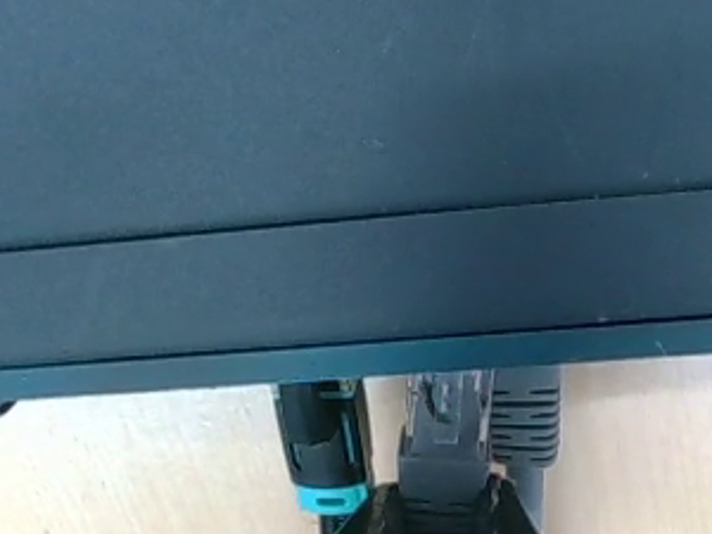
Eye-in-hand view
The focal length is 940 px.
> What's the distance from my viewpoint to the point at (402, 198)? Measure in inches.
4.3 inches
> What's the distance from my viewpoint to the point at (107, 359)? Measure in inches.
5.0 inches
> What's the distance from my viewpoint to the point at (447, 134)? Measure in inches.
4.2 inches
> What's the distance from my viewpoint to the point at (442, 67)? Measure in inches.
4.1 inches
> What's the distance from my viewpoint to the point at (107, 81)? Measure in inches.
4.4 inches
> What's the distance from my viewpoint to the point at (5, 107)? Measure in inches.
4.5 inches
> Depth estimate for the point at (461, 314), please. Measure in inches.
4.5 inches
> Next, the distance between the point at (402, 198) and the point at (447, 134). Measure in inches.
0.4 inches
